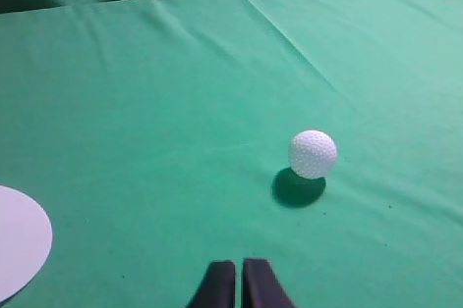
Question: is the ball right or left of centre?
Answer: right

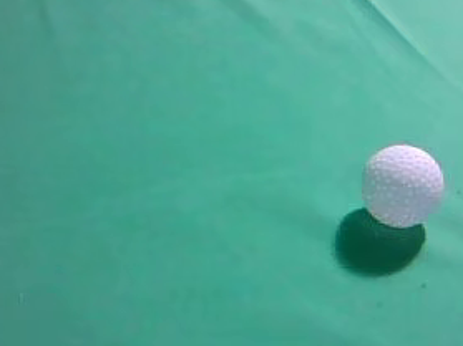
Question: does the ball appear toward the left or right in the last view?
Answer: right

